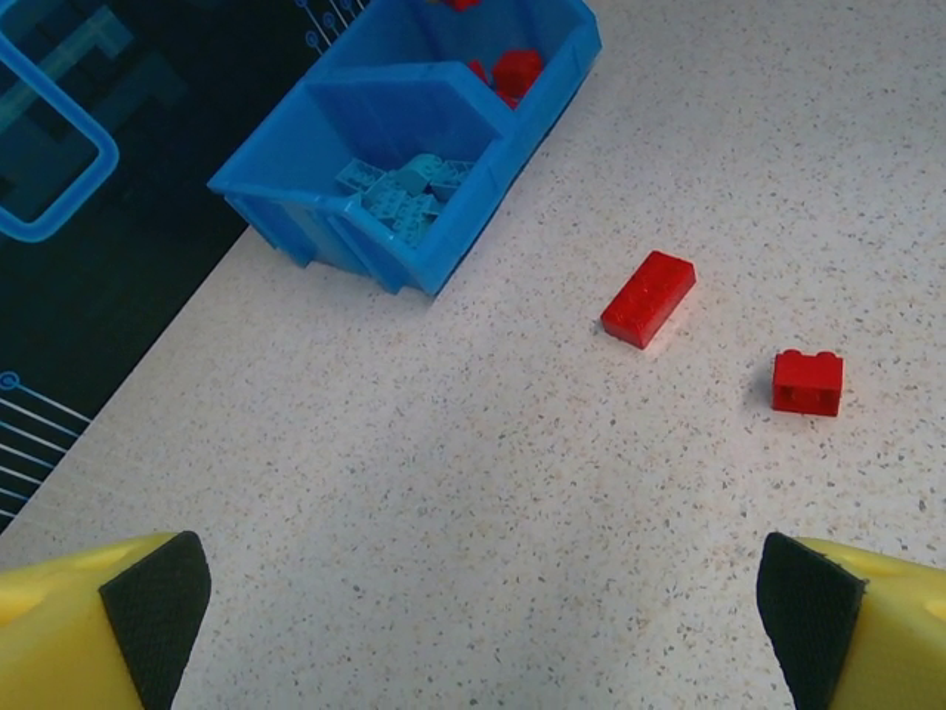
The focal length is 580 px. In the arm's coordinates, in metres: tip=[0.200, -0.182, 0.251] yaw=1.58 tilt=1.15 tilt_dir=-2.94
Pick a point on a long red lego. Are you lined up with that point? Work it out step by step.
Long red lego: at (649, 296)
Spot straight below the gripper: (676, 705)
Gap right in the image ≈ 0.028 m (as if seen from straight overhead; perspective puts the point's pixel left of the landing spot)
Gap up in the image ≈ 0.227 m
Image right, in the arm's axes = (cos(yaw), sin(yaw)) = (cos(1.58), sin(1.58)) = (-0.009, 1.000)
Image up, in the arm's axes = (-sin(yaw), cos(yaw)) = (-1.000, -0.009)
Move = gap right × image right + gap up × image up = 0.028 × (-0.009, 1.000) + 0.227 × (-1.000, -0.009) = (-0.227, 0.026) m
Target = tip + move = (0.200, -0.182) + (-0.227, 0.026) = (-0.027, -0.156) m
Length of the move = √((-0.227)² + 0.026²) = 0.228 m
Lined up (within 0.02 m)? 0.228 ≥ 0.02, so no
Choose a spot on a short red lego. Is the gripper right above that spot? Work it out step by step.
Short red lego: at (809, 379)
Spot straight below the gripper: (676, 705)
Gap right in the image ≈ 0.097 m
Gap up in the image ≈ 0.140 m
Image right, in the arm's axes = (cos(yaw), sin(yaw)) = (cos(1.58), sin(1.58)) = (-0.009, 1.000)
Image up, in the arm's axes = (-sin(yaw), cos(yaw)) = (-1.000, -0.009)
Move = gap right × image right + gap up × image up = 0.097 × (-0.009, 1.000) + 0.140 × (-1.000, -0.009) = (-0.141, 0.096) m
Target = tip + move = (0.200, -0.182) + (-0.141, 0.096) = (0.059, -0.086) m
Length of the move = √((-0.141)² + 0.096²) = 0.171 m
Lined up (within 0.02 m)? 0.171 ≥ 0.02, so no
